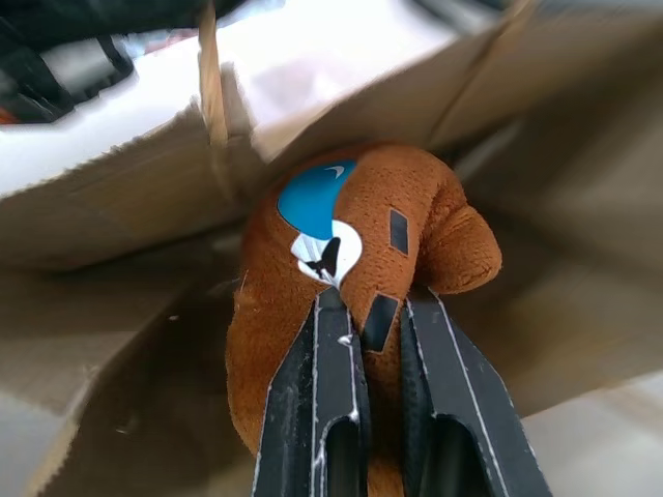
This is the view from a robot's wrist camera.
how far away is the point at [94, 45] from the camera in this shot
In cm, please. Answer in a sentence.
The depth is 11.2cm.

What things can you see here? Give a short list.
Brown plush toy, dark gripper jaws, brown paper bag or cardboard box

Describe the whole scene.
A dark two-jawed gripper is at a soft brown plush toy with a face on it. Around the toy are the brown walls of what looks like a paper bag or cardboard box. The background beyond it is pale and blurry.

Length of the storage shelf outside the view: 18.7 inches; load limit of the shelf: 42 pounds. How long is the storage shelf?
The storage shelf is 18.7 inches long.

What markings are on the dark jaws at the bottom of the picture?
Pale, worn lines along the edges

